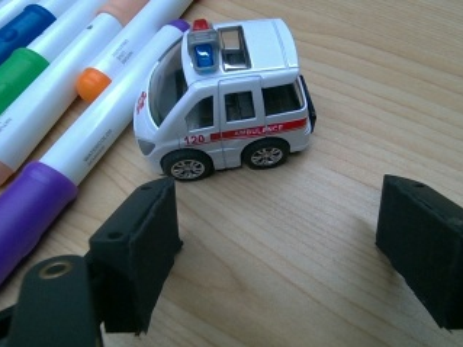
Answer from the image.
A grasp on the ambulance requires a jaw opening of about 5.5 cm.
